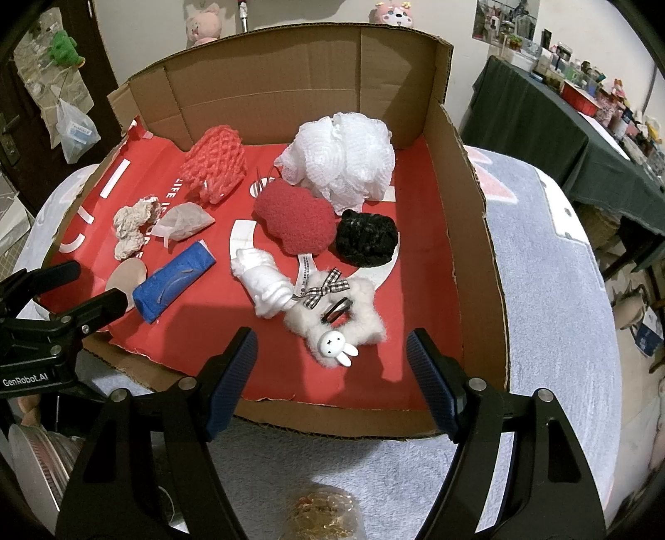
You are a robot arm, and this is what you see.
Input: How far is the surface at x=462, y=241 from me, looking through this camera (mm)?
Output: The depth is 138 mm.
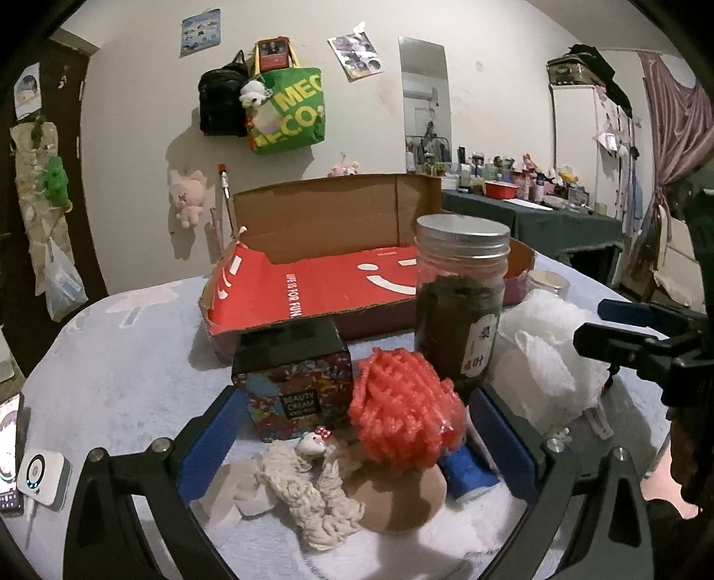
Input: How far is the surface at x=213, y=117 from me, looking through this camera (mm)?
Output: The depth is 784 mm.
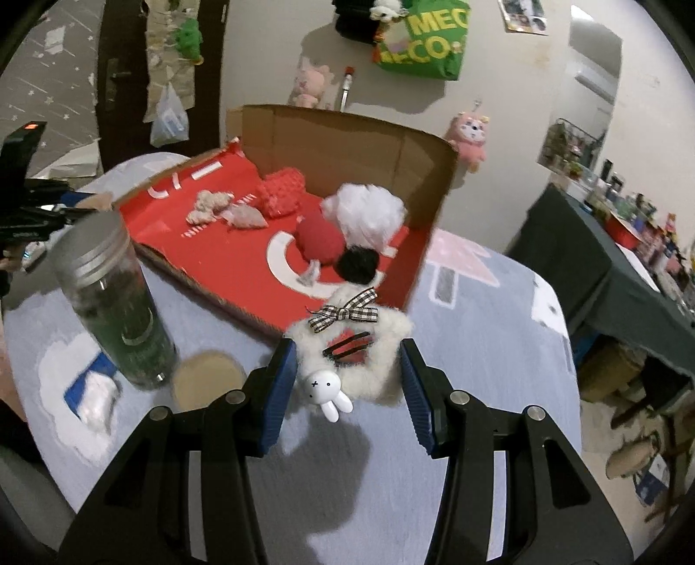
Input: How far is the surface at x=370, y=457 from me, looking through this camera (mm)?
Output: The depth is 152 mm.
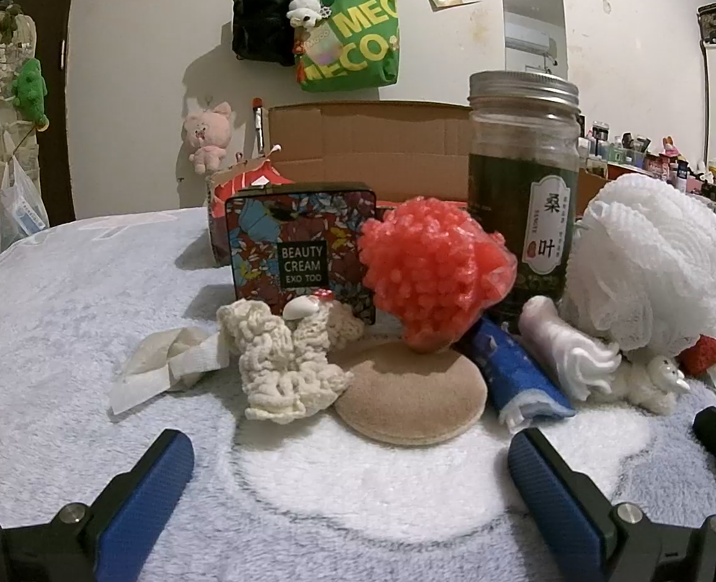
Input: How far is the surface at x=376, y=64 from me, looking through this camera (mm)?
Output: The depth is 1023 mm.
